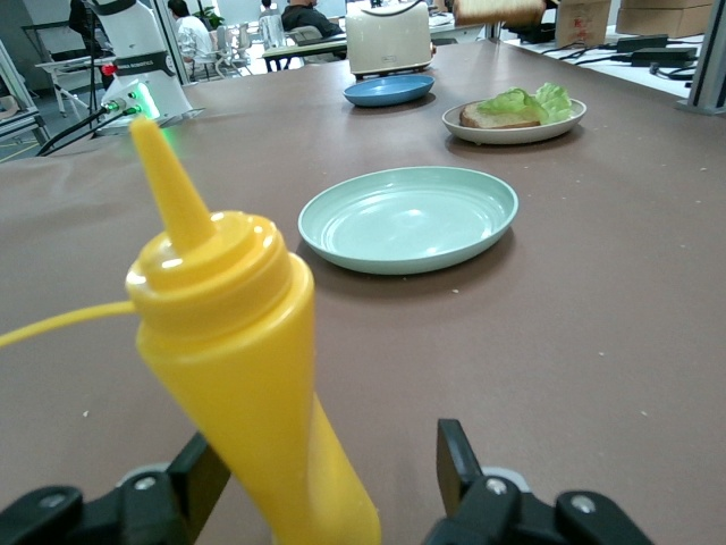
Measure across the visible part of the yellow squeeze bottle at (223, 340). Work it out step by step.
Actual size ≈ 3.5 cm
Endpoints: (146, 362), (314, 316)
Apparent size = √((314 − 146)² + (362 − 316)²) = 174 px
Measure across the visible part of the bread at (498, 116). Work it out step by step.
Actual size ≈ 11.8 cm
Endpoints: (459, 114), (538, 120)
Apparent size = √((538 − 459)² + (120 − 114)²) = 79 px
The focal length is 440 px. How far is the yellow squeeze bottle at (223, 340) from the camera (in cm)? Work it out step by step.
Depth = focal length × actual size ÷ apparent size = 440 × 3.5 ÷ 174 = 8.9 cm
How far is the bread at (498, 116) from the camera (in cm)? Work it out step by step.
Depth = focal length × actual size ÷ apparent size = 440 × 11.8 ÷ 79 = 65.7 cm
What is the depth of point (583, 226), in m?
0.38
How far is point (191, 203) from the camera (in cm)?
7.9
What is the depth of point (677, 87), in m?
0.73
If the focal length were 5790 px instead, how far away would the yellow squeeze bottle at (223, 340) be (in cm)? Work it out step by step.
Depth = focal length × actual size ÷ apparent size = 5790 × 3.5 ÷ 174 = 116.5 cm
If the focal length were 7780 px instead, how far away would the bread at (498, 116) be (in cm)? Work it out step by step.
Depth = focal length × actual size ÷ apparent size = 7780 × 11.8 ÷ 79 = 1162.1 cm
